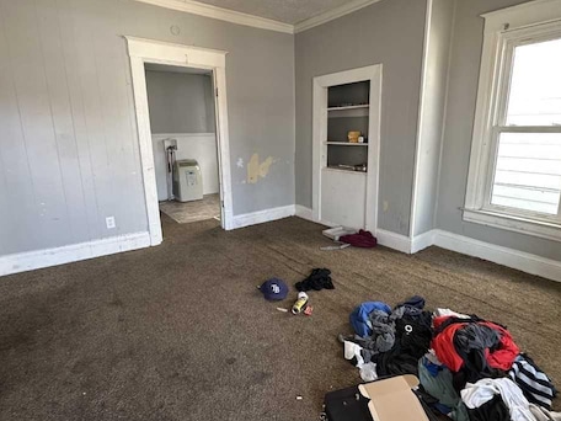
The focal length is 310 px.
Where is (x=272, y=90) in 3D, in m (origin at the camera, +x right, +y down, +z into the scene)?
(-0.10, -1.67, 4.14)

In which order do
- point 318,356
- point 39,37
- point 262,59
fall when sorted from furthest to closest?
1. point 262,59
2. point 39,37
3. point 318,356

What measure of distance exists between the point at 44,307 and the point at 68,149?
4.81 ft

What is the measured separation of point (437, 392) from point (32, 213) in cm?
351

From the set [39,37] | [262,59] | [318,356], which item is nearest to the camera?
[318,356]

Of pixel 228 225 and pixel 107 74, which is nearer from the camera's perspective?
pixel 107 74

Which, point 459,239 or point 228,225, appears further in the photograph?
point 228,225

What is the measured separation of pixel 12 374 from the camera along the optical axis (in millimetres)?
1797

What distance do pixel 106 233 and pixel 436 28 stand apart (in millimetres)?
3905

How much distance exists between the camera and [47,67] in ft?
9.19

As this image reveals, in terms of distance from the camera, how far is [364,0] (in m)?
3.13

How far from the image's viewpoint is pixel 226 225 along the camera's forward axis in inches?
162

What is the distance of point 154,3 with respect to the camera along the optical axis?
10.3ft

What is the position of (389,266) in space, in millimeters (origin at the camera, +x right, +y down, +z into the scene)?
(1058, 530, 2939)

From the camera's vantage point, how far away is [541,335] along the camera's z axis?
1.94m

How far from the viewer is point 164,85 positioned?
218 inches

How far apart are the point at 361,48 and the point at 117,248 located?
3484 millimetres

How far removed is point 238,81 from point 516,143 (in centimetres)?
312

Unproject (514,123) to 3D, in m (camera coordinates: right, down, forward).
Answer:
(2.15, -0.80, 2.66)

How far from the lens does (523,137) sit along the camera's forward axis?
2.63 metres

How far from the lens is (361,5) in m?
3.19

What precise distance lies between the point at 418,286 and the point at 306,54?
321 centimetres

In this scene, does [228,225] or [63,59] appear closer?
[63,59]
